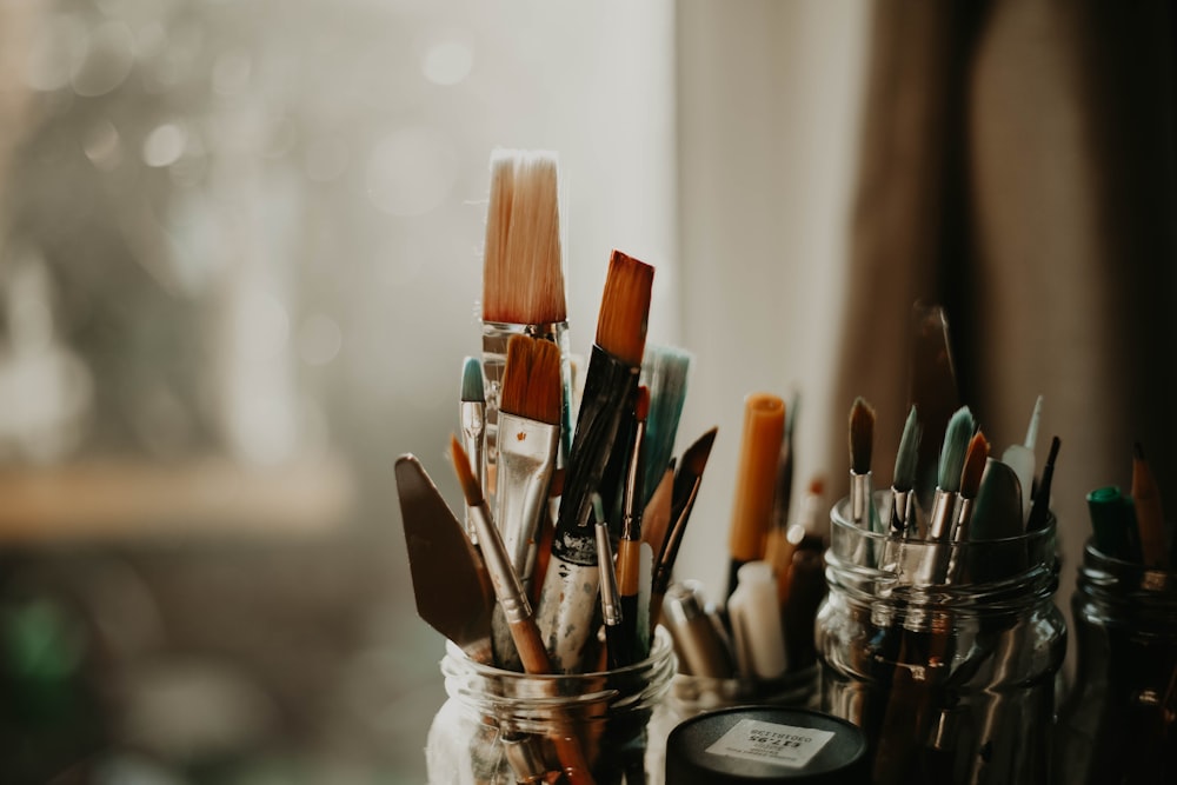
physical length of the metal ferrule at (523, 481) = 0.050 metres.
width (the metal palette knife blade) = 0.022 metres.
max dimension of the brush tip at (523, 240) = 0.055 metres.
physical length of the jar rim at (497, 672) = 0.072 metres.
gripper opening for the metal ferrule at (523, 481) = 0.017 metres.
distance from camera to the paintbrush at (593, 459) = 0.539 metres.
